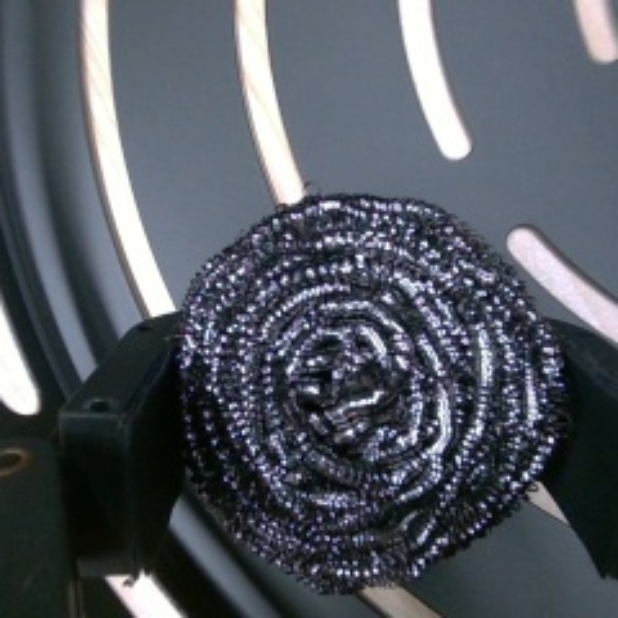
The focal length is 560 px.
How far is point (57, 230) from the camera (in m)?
0.141
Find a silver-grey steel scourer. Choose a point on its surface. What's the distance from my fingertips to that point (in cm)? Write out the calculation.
Where the fingertips would meet: pixel (344, 341), depth ≈ 11.2 cm
Silver-grey steel scourer: pixel (372, 359), depth ≈ 7.7 cm
Ahead = object depth - fingertip depth = 7.7 - 11.2 = -3.5 cm
Right of the fingertips ≈ 0.1 cm
Down from the fingertips ≈ 0.0 cm
Straight-line distance = √(ahead² + right² + down²) = √((-3.5)² + 0.1² + 0.0²) = 3.5 cm
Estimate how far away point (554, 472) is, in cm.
8.6
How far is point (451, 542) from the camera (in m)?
0.076
